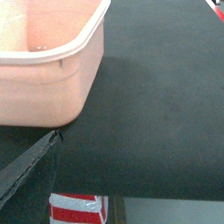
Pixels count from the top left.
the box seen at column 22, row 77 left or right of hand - Left
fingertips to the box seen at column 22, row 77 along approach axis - 0.20 m
